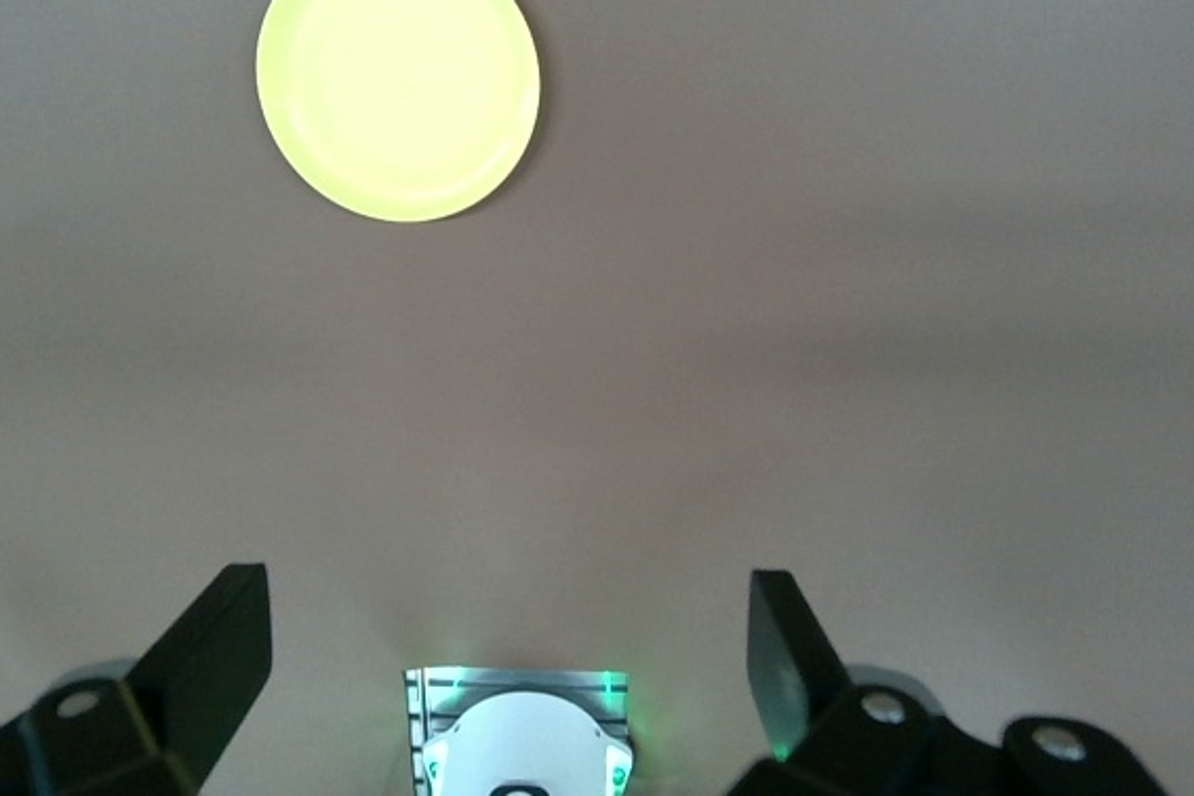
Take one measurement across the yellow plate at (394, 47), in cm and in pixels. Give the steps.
Actual span ~ 18.5 cm
Edges: (257, 75), (538, 75)
Span in pixels = 538 - 257 = 281 px
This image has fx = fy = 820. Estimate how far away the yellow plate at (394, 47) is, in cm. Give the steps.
Distance = focal length * actual span / span in pixels = 820 * 18.5 / 281 = 54.0 cm
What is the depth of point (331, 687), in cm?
72.1
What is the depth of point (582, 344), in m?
0.61
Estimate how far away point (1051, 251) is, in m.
0.57
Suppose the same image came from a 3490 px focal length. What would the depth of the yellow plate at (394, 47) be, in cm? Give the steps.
Distance = focal length * actual span / span in pixels = 3490 * 18.5 / 281 = 229.8 cm
